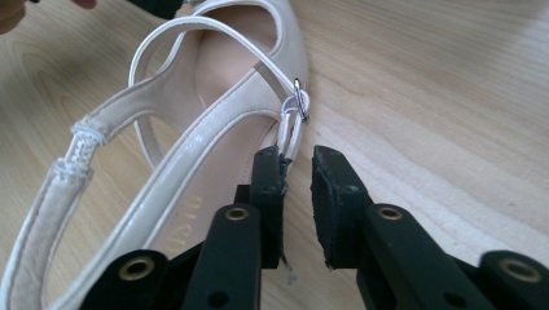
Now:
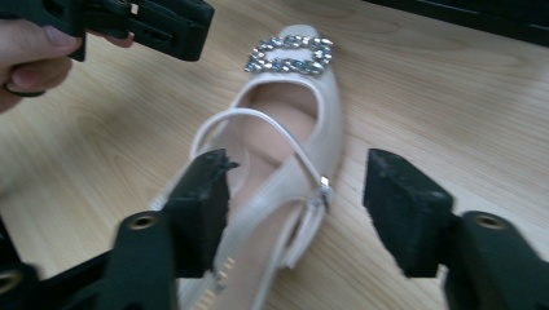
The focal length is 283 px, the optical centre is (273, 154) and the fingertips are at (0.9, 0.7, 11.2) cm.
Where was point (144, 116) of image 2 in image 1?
[97, 54]
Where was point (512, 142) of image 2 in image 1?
[495, 85]
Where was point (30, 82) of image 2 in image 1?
out of view
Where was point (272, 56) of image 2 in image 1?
out of view
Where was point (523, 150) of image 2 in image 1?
[508, 94]
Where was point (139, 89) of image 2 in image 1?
[95, 26]
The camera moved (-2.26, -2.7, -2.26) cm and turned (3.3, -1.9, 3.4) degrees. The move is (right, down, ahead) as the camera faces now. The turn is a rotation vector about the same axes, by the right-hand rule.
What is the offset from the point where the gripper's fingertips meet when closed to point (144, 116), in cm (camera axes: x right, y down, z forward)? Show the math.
In image 1: (97, 54)
Lens distortion: small
Corrected for the turn = (97, 54) rotated by (-3.3, 1.9, -3.4) degrees = (108, 84)
Shift in x = 108 - 144 = -36 px
Pixels from centre = 108 - 273 = -165 px
Depth = (focal length * move right - pixels from centre * move ahead) / shift = (283 * (-2.26) - (-165) * (-2.26)) / (-36) = (-639.58 - 372.9) / (-36) = -1012.48 / (-36) = 28.1 cm
Right of the camera ~ -13.0 cm
Down from the camera ~ -3.8 cm
Offset = (right, down, depth) - fingertips = (-13.0, -3.8, 28.1) - (0.9, 0.7, 11.2) = (-13.9, -4.5, 16.9) cm
Would the fingertips close on that exact spot? no
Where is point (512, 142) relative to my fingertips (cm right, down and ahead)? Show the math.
In image 1: (495, 85)
Lens distortion: small
Corrected for the turn = (495, 85) rotated by (-3.3, 1.9, -3.4) degrees = (503, 87)
Shift in y = 87 - 142 = -55 px
Pixels from centre = 87 - 154 = -67 px
Depth = (focal length * move down - pixels from centre * move ahead) / shift = (283 * (-2.7) - (-67) * (-2.26)) / (-55) = (-764.1 - 151.42) / (-55) = -915.52 / (-55) = 16.6 cm
Right of the camera ~ 14.2 cm
Down from the camera ~ -0.7 cm
Offset = (right, down, depth) - fingertips = (14.2, -0.7, 16.6) - (0.9, 0.7, 11.2) = (13.3, -1.4, 5.4) cm
Would the fingertips close on that exact spot? no
